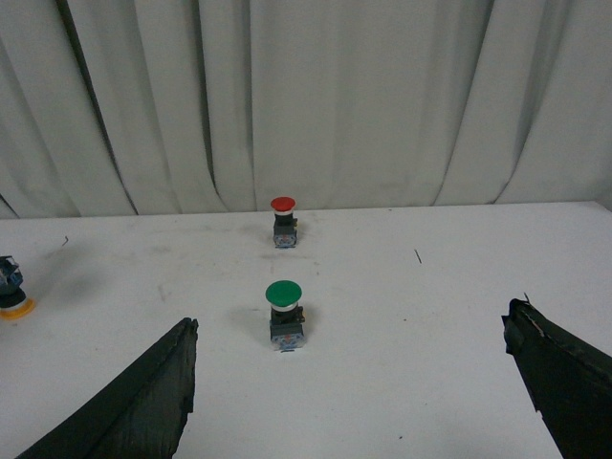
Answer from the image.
What's the depth of the spot at (119, 149) in this frame? Give it in inches. Answer in JSON.
Answer: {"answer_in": 24.3}
Range to the spot at (534, 340)? Give it in inches. Answer in JSON.
Answer: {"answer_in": 3.5}
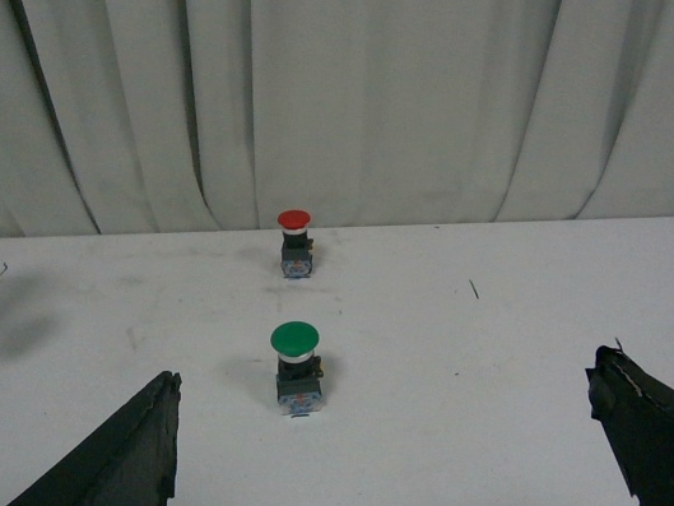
What's the depth of the spot at (347, 279) in this frame? Give it in inches. Answer in JSON.
Answer: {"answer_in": 23.6}
Range to the spot at (12, 419)? Give it in inches. Answer in JSON.
Answer: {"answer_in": 16.6}
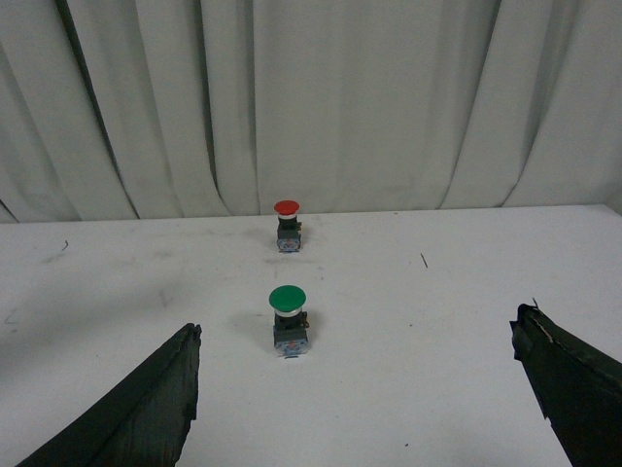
What's the depth of the spot at (558, 151) in this frame? Give it in inches. Answer in JSON.
Answer: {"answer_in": 24.7}
Range to the spot at (65, 364)? Give it in inches. Answer in JSON.
Answer: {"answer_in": 16.8}
